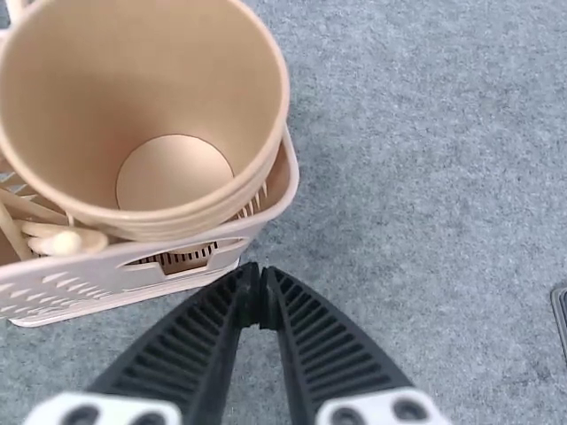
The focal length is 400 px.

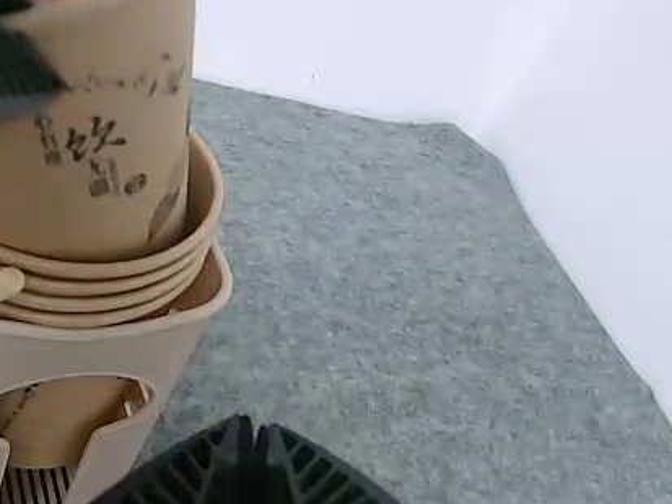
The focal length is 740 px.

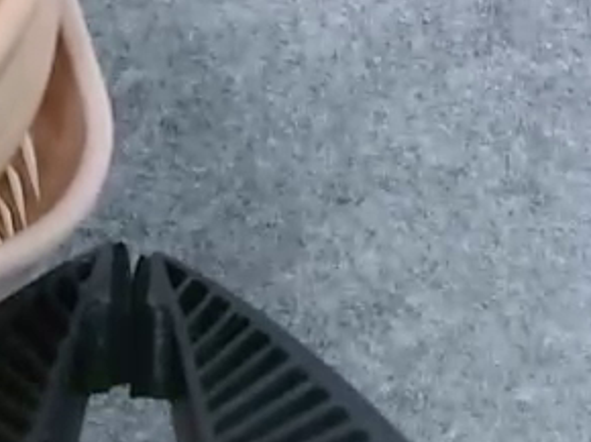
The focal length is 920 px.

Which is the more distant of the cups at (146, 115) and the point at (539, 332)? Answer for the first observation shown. point at (539, 332)
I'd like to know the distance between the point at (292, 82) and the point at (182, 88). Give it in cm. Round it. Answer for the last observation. 4
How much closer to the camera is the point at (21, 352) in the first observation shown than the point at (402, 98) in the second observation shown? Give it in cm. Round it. 47
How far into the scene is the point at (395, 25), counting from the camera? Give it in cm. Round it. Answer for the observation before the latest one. 65
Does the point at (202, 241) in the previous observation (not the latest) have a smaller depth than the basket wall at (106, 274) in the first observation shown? Nope
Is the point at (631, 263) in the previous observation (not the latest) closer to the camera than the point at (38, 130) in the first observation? Nope
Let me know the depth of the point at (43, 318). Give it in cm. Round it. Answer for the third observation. 11
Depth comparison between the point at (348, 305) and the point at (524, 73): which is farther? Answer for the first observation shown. point at (524, 73)
